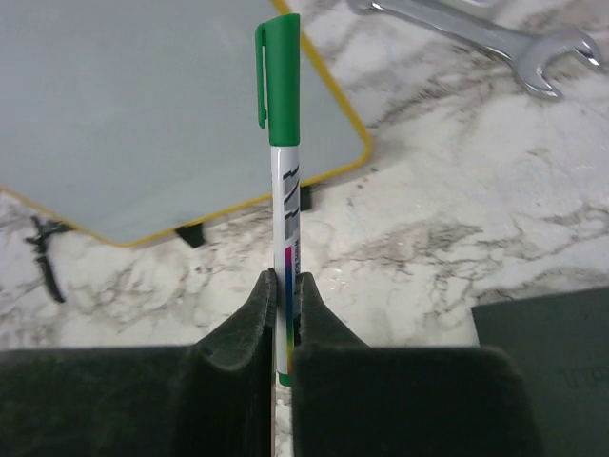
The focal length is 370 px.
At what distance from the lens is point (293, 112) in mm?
123

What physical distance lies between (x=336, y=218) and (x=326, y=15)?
0.20m

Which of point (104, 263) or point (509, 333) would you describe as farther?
point (104, 263)

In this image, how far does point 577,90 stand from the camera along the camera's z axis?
0.26 metres

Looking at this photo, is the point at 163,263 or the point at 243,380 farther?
the point at 163,263

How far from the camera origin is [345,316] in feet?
1.07

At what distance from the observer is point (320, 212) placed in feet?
1.15

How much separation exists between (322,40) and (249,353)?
1.194 feet

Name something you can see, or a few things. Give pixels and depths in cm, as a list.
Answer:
- green marker [283, 143]: 12.5 cm
- wrench [476, 33]: 29.1 cm

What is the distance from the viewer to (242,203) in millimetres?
367

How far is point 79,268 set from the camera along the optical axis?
0.54 m

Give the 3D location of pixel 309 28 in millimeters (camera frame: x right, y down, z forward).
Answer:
(2, -206, 376)

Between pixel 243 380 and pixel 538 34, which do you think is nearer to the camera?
pixel 243 380

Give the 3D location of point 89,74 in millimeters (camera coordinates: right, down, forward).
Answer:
(-146, -105, 248)

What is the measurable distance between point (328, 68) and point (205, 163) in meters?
0.15

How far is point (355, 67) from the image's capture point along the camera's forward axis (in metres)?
0.35

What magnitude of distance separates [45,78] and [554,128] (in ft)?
1.17

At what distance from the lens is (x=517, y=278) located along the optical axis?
0.26 meters
